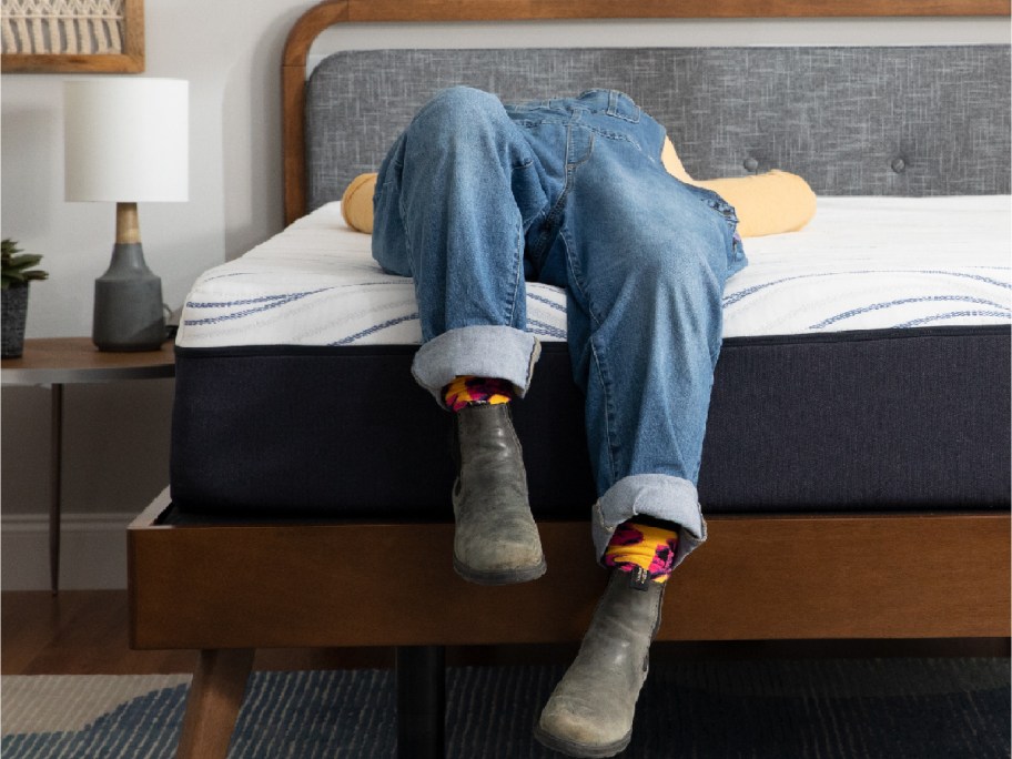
3D dist the blue jeans seen at (583, 244) to the colorful patterned sock seen at (643, 550)	0.45 metres
the gray suede ankle boot seen at (493, 502) observed depth	2.18 metres
range to the colorful patterned sock seen at (643, 550)	2.22 metres
